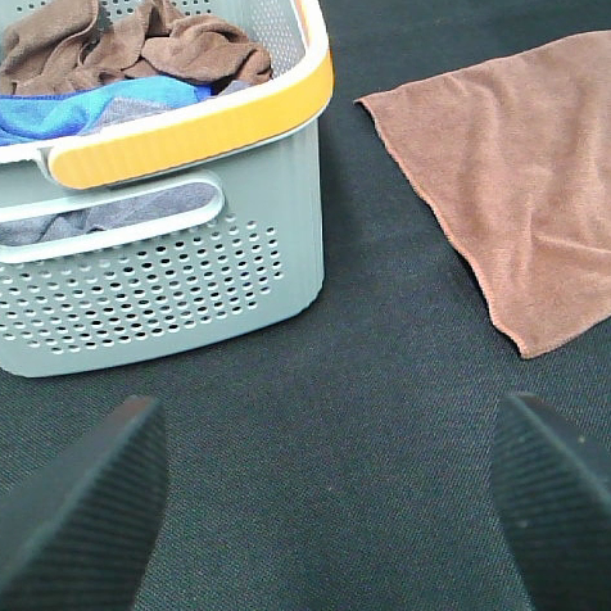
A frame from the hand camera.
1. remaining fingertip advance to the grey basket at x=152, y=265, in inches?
9.1
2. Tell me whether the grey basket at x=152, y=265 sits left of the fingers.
Yes.
